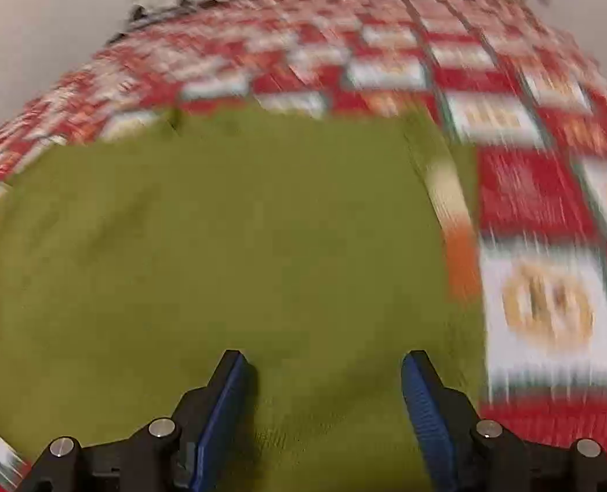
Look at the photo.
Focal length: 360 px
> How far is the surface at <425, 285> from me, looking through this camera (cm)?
approx. 14.4 centimetres
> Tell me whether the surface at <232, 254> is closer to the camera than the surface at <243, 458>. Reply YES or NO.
NO
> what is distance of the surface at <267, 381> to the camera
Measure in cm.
approx. 12.7 centimetres
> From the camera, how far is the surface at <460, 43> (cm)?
approx. 42.3 centimetres
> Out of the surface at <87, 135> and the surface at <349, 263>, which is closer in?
the surface at <349, 263>
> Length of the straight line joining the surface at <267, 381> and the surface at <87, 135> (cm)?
approx. 41.9 centimetres
